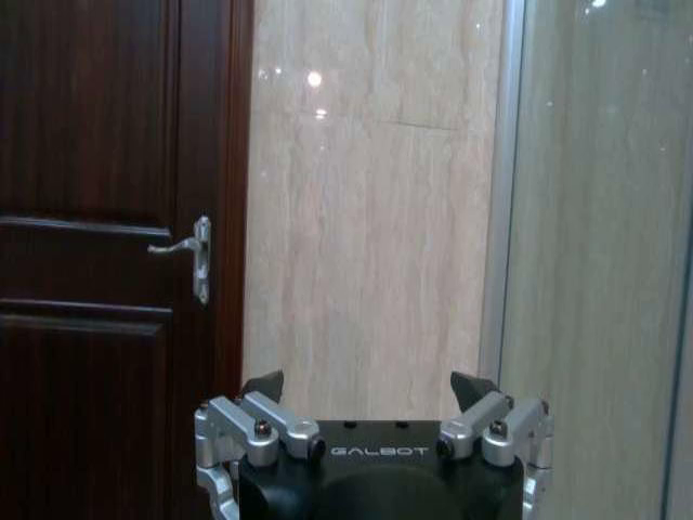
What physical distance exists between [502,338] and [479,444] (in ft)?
2.240

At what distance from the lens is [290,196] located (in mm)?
734

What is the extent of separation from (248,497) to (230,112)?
0.677m

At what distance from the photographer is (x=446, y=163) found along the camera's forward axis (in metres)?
0.760

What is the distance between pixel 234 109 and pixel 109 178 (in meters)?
0.348

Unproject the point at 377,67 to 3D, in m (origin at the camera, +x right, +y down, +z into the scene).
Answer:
(0.054, -0.310, 0.735)

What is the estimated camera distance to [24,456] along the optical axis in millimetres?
814

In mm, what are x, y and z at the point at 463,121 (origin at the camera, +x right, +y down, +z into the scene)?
(244, -231, 758)

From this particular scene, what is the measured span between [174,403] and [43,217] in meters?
0.435

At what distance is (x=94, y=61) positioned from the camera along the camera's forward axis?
782 millimetres

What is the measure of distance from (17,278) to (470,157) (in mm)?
1046

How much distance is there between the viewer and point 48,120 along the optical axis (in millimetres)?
781

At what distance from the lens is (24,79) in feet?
2.538

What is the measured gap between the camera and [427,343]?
0.780 meters

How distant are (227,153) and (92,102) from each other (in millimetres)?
368

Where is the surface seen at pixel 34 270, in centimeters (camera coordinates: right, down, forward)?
(-73.1, 1.2, 79.3)

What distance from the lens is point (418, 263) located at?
2.518ft

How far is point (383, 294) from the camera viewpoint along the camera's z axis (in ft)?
2.508
